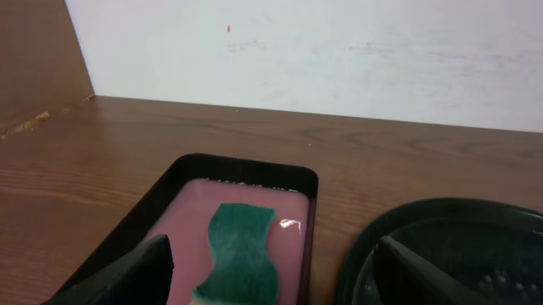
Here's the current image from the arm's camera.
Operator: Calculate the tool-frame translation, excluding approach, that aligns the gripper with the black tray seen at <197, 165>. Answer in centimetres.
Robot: 10.5 centimetres left; 11.0 centimetres down
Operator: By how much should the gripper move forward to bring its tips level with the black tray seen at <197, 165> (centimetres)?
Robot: 26.1 centimetres
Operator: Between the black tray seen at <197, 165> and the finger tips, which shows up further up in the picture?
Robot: the black tray seen at <197, 165>
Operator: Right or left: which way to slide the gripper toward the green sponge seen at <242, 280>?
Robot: left
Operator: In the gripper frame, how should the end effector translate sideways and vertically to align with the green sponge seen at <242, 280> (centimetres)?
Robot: 2.6 centimetres left; 12.5 centimetres down
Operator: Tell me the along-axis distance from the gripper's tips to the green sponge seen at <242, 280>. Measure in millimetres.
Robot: 88 millimetres
